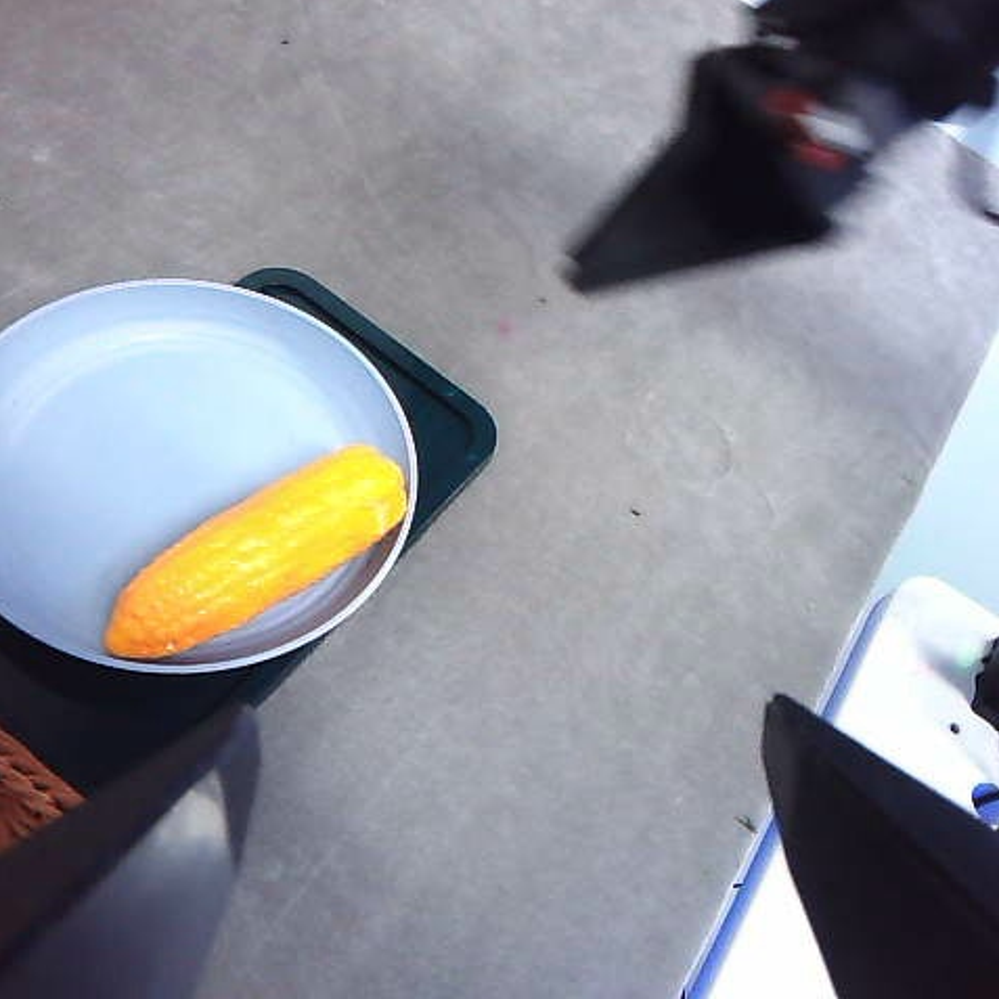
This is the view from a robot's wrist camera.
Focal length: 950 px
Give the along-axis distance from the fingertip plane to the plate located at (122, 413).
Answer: 33.5 cm.
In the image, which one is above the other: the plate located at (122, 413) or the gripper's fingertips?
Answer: The plate located at (122, 413).
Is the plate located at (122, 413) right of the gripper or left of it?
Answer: Left.
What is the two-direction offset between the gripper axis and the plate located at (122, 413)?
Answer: 18.8 cm to the left / 5.0 cm down.
